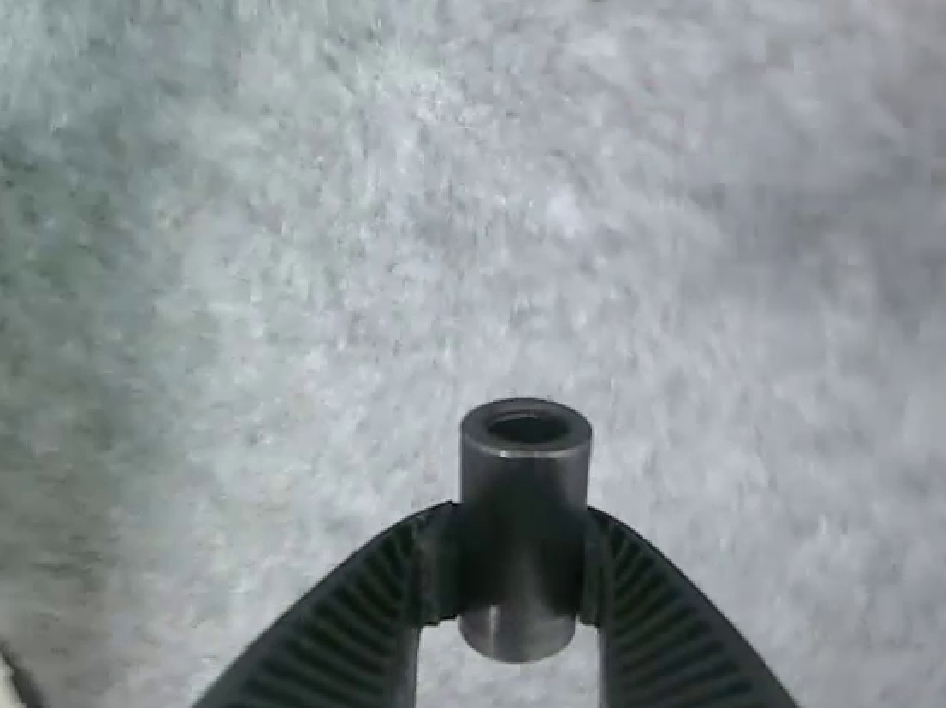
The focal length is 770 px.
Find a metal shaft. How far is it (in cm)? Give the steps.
Pixel: (526, 448)
Opposite edges: (524, 661), (526, 399)
Size in the image = √((526 - 524)² + (661 - 399)²) = 262 px
Physical size ≈ 4.2 cm
Distance = focal length · physical size / size in the image = 770 · 4.2 / 262 = 12.3 cm
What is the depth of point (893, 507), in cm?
23.4
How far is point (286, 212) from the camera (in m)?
0.202
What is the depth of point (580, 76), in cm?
18.9
